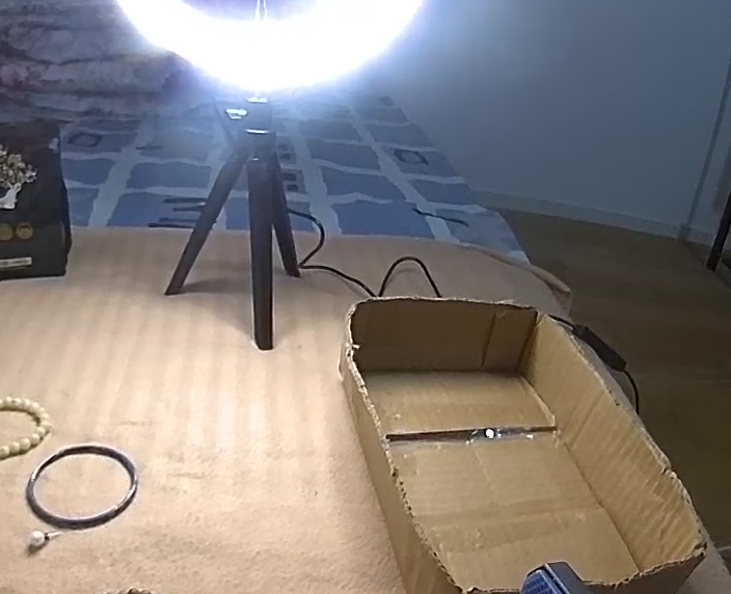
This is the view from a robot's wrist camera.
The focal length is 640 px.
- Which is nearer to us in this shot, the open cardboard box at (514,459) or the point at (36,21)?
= open cardboard box at (514,459)
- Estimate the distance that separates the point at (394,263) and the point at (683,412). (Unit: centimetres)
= 81
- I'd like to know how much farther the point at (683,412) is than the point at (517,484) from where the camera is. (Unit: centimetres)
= 74
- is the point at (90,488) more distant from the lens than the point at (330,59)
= No
